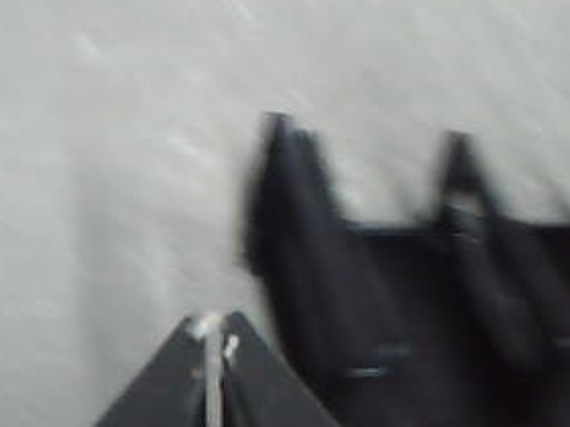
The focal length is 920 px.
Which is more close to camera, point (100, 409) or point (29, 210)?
For point (100, 409) versus point (29, 210), closer to the camera is point (100, 409).
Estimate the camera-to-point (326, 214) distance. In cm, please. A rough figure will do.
The distance from the camera to point (326, 214) is 32 cm.
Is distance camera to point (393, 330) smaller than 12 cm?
no
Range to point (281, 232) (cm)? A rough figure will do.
Seen from the camera, point (281, 232) lies at a depth of 36 cm.
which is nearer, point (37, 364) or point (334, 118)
Of point (37, 364) and point (334, 118), nearest the camera position is point (37, 364).
